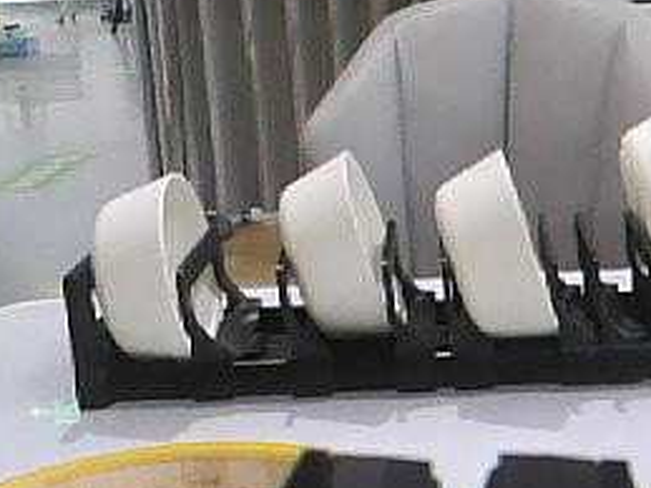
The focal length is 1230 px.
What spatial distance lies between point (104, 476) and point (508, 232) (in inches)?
11.12

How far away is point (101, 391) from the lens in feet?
2.397

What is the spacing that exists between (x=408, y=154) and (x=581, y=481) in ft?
4.761

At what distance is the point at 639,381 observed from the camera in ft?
2.283

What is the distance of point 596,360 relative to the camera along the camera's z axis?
2.278ft

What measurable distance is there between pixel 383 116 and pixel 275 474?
1.060 m

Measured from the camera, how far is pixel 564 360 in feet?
2.285

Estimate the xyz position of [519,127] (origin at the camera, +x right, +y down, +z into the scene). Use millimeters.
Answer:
(243, -148, 1537)

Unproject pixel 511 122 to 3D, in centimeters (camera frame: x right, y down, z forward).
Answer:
(23.4, -15.4, 154.3)

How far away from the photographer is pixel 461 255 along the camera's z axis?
2.293 feet

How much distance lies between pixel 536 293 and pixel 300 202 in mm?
149

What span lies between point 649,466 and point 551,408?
0.280 ft

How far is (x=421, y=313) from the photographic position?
76.4 cm

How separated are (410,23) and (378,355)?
0.905 metres

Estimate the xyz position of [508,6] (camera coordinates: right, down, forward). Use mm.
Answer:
(232, -301, 1552)

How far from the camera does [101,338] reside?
730 mm

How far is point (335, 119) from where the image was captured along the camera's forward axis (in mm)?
1500

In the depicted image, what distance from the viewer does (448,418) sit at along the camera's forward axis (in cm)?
67.4
